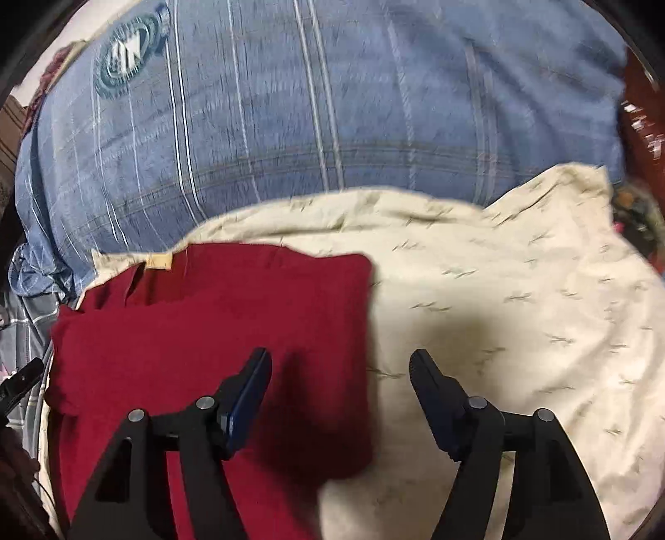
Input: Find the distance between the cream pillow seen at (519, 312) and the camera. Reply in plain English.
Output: 0.144 metres.
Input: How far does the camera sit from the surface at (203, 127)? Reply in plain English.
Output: Roughly 0.203 metres from the viewpoint.
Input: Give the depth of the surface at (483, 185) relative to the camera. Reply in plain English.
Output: About 0.216 metres from the camera.
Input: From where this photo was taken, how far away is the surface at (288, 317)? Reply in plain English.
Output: About 0.155 metres.
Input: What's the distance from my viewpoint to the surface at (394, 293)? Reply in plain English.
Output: Maybe 0.183 metres.
